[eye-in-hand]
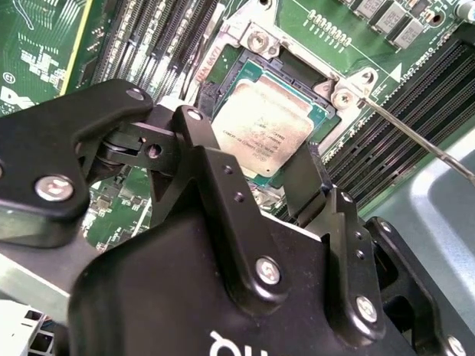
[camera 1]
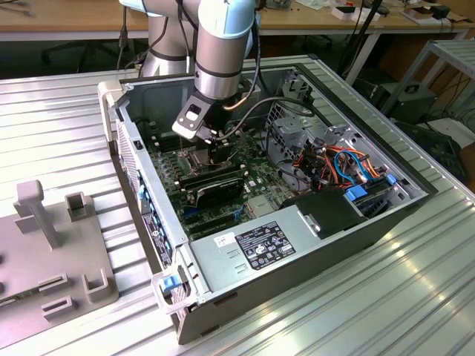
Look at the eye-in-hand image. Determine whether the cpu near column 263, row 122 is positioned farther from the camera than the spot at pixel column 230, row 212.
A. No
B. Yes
B.
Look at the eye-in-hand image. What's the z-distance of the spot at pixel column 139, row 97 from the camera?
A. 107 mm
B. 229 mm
A.
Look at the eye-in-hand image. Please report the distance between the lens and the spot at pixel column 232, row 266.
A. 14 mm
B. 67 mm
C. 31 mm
B.
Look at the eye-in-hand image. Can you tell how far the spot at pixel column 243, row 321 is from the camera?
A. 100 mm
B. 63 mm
B.
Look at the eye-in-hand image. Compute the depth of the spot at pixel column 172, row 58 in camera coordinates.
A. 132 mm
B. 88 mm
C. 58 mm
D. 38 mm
A.
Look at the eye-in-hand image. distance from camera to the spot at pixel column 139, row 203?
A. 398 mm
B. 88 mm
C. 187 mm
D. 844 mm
C.
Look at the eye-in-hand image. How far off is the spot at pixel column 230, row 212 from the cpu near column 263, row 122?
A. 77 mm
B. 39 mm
A.
